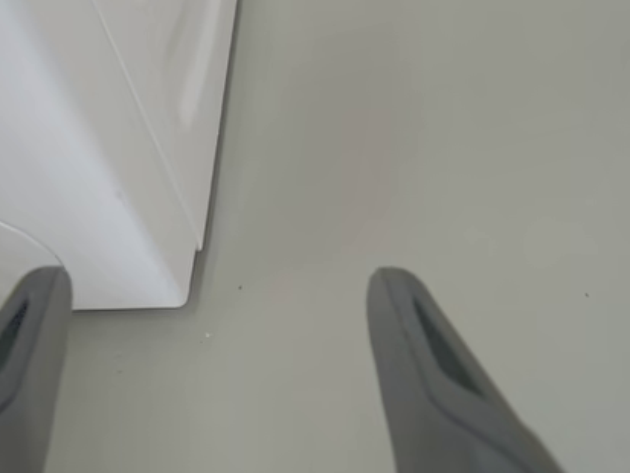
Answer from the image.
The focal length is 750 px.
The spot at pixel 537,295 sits 0.407 metres from the camera.
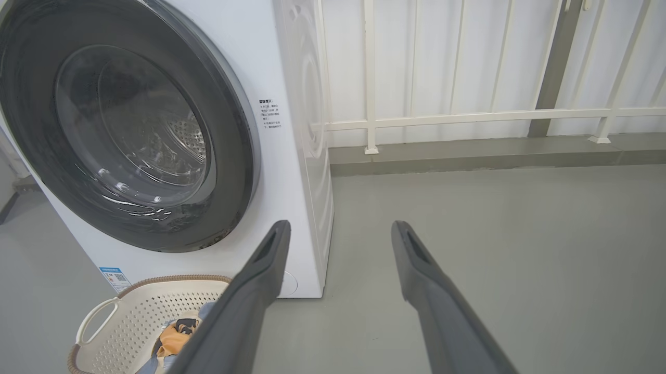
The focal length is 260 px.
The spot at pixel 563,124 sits 1.245 metres from the camera.
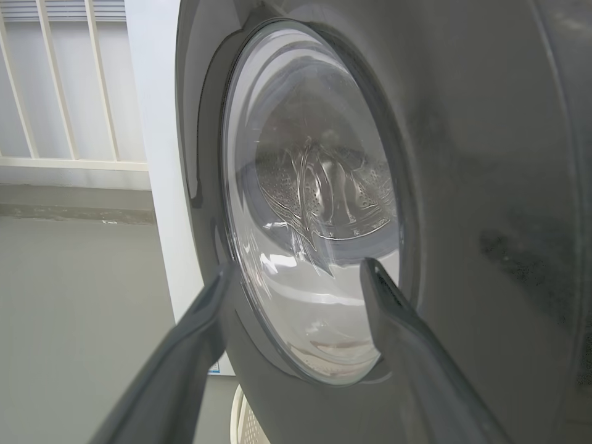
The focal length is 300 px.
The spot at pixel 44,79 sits 1.194 metres from the camera.
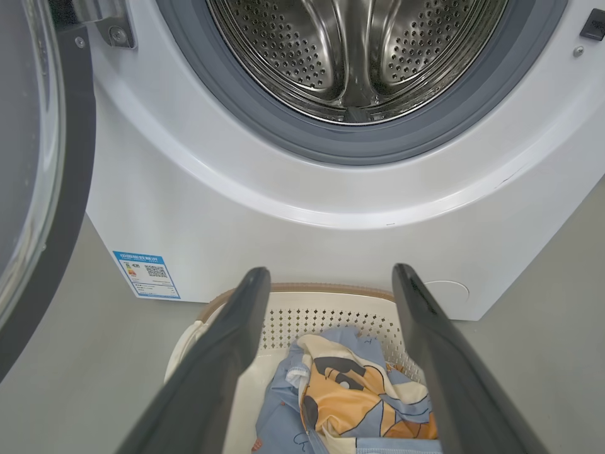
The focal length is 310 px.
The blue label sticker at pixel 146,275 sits 0.470 metres from the camera.
